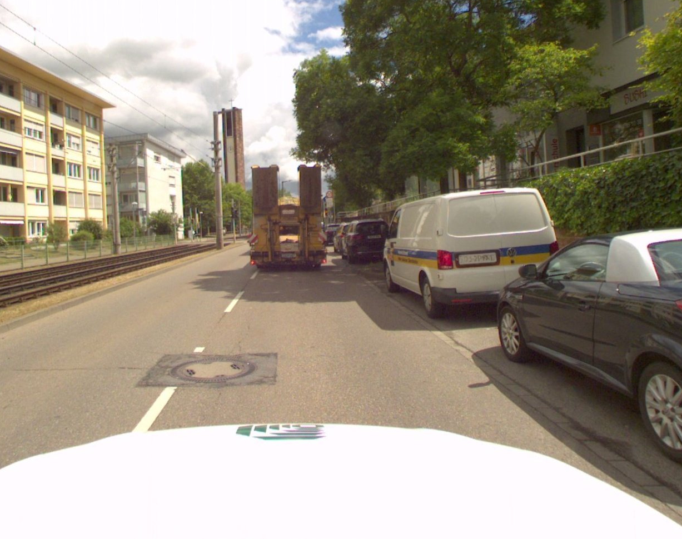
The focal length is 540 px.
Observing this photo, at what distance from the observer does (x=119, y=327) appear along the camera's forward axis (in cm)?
820

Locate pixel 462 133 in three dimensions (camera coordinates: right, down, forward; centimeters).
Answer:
(260, -303, 1226)

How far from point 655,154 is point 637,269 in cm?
428

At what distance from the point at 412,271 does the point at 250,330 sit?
10.7 feet

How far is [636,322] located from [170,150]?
74722 mm

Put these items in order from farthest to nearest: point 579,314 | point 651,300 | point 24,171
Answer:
point 24,171 → point 579,314 → point 651,300

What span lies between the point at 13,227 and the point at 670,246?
43880 mm

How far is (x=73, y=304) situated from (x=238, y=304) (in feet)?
10.9

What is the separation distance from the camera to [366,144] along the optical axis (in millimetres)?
14256

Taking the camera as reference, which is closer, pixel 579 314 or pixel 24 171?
pixel 579 314

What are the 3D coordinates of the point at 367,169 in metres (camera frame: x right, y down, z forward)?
(0.56, -2.55, 13.94)

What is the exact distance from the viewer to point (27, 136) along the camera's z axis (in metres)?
41.1

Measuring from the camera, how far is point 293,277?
52.9 feet

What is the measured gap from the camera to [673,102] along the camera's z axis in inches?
283

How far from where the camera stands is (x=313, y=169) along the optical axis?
17180 millimetres

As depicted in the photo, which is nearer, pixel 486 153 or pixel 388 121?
pixel 486 153

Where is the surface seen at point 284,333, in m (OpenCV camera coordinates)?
(-0.86, 0.88, 7.75)

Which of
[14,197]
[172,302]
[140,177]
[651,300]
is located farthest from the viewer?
[140,177]

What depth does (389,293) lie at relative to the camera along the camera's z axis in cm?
1210

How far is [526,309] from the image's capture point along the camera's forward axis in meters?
5.69

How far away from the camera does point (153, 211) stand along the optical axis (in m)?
68.1

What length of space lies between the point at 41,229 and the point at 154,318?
38.7m

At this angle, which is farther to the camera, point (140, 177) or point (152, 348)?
point (140, 177)
